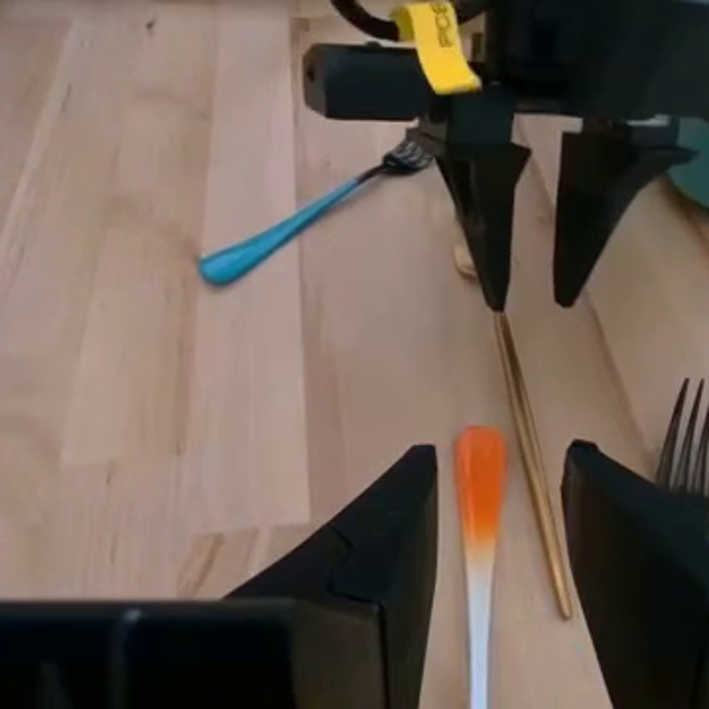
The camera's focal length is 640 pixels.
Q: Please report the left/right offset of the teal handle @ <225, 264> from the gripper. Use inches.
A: left by 4.5
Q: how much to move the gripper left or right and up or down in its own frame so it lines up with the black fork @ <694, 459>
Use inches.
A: right by 3.6; down by 3.0
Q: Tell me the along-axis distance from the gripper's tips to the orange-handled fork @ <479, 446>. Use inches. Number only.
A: 5.2
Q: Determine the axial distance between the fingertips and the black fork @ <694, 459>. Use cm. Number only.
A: 13.7
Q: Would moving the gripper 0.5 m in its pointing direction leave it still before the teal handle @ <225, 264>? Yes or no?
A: no
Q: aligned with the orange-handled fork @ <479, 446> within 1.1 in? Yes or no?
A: no
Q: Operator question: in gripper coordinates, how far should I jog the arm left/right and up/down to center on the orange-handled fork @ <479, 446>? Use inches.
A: right by 0.1; down by 2.7
